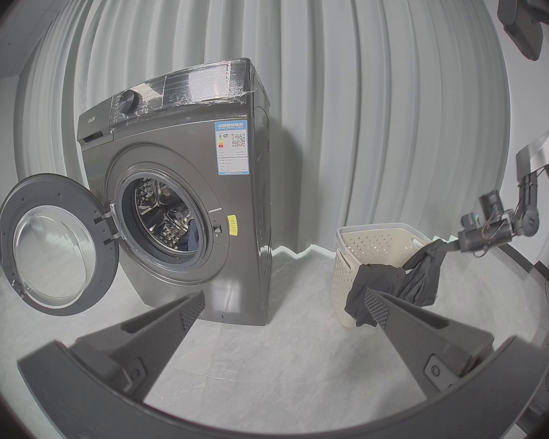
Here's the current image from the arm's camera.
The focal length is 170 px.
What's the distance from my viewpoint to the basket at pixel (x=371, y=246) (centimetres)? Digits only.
67.8
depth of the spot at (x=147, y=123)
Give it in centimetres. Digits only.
28.9
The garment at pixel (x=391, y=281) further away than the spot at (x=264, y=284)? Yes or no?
No
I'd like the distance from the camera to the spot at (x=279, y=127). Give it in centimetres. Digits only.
77.1
